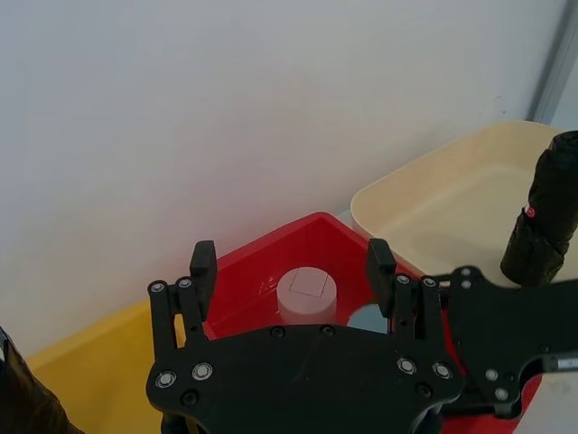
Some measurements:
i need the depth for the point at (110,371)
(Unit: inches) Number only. 11.8
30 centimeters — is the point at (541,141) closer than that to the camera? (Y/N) N.
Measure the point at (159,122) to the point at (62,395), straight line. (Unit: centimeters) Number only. 23.5
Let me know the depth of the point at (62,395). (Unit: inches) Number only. 11.2
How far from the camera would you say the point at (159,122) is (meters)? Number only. 0.298
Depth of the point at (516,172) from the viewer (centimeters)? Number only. 52.6
